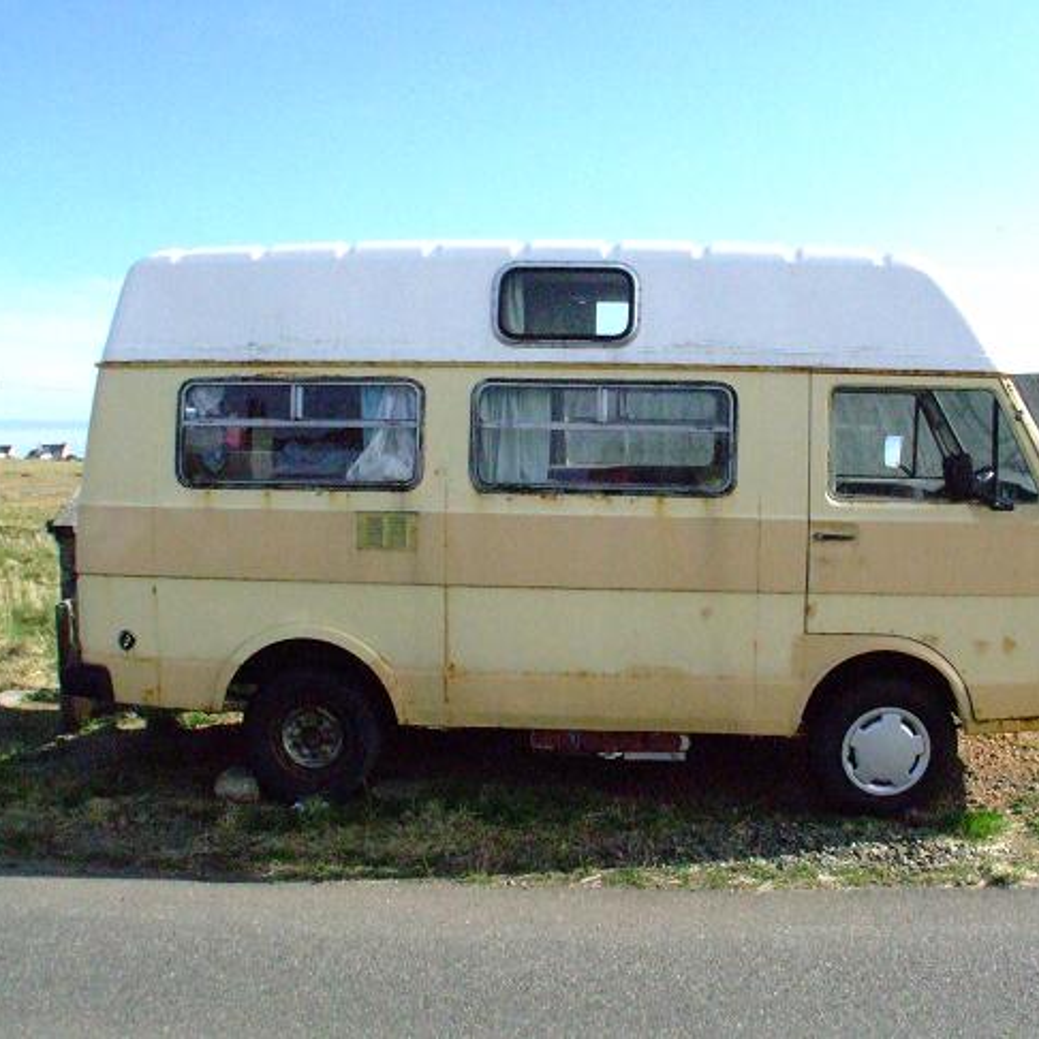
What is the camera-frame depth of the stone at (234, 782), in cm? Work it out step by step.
Edges: (213, 787), (259, 788)
Real size across the line of sight ≈ 26.2 cm
Size in the image = √((259 - 213)² + (788 - 787)²) = 46 px
Focal length ≈ 1100 px
Depth = focal length × real size / size in the image = 1100 × 26.2 / 46 = 626.5 cm
